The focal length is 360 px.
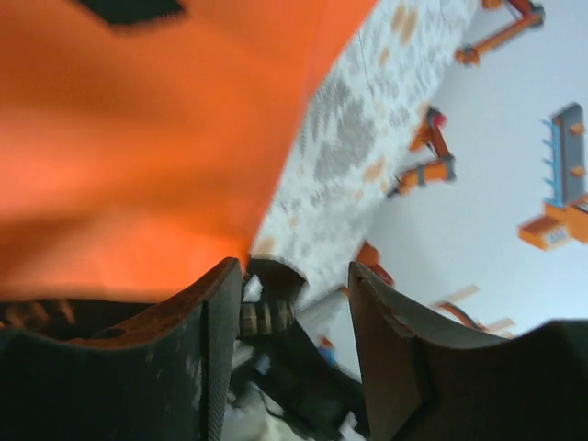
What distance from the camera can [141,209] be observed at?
0.18m

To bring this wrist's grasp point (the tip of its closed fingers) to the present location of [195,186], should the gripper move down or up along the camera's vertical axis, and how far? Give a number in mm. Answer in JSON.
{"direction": "up", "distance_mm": 38}

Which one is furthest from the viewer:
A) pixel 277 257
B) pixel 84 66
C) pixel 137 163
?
pixel 277 257

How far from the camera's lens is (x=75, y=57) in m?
0.12

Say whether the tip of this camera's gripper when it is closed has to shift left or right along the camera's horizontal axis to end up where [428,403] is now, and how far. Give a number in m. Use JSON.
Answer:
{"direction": "right", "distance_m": 0.021}

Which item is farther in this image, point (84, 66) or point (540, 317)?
point (540, 317)

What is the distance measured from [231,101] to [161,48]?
2.06 inches

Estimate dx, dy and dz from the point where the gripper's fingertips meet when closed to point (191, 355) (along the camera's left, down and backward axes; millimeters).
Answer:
(23, 11, 70)

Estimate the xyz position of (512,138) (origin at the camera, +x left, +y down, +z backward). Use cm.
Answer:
(-40.3, -15.1, -64.9)

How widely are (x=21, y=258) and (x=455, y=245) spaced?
2.345 feet

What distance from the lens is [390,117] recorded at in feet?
1.65

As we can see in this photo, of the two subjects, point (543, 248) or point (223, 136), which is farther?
point (543, 248)

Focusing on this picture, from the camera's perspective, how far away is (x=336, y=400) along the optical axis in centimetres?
49.2

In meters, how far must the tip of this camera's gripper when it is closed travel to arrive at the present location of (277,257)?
0.27

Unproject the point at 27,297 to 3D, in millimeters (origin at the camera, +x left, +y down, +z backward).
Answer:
(107, 31, -145)

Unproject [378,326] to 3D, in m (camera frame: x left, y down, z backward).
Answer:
(-0.022, 0.026, -0.089)

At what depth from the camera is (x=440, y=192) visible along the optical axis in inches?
28.13

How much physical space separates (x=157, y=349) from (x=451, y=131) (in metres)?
0.75

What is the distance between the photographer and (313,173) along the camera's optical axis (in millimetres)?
391

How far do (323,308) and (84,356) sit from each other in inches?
28.69

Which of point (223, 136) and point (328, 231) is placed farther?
point (328, 231)

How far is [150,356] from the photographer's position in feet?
0.19

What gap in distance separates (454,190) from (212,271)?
0.68m

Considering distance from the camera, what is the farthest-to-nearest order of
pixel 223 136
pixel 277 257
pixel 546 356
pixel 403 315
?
pixel 277 257 → pixel 223 136 → pixel 403 315 → pixel 546 356

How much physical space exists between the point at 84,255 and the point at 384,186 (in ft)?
1.87

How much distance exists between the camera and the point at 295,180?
0.36 m

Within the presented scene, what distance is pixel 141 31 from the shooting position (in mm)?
129
